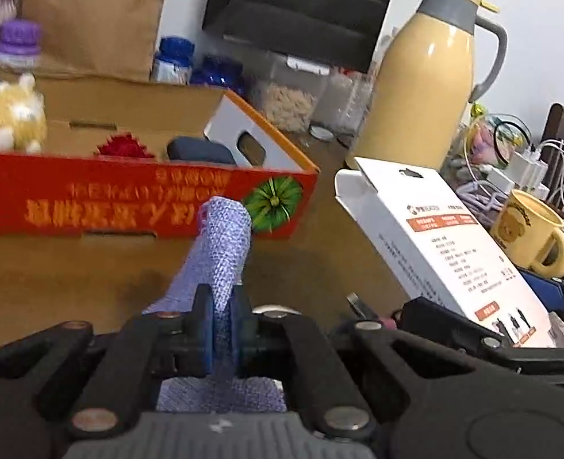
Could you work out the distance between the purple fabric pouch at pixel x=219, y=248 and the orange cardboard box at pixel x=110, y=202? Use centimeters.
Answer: 16.3 centimeters.
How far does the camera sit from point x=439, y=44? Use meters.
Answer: 0.497 meters.
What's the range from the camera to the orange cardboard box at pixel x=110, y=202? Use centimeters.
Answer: 28.7 centimeters.
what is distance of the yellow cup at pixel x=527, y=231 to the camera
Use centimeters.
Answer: 50.3 centimeters.
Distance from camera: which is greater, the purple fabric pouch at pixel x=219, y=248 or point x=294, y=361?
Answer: The purple fabric pouch at pixel x=219, y=248.
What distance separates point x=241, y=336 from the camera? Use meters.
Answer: 0.101 meters.
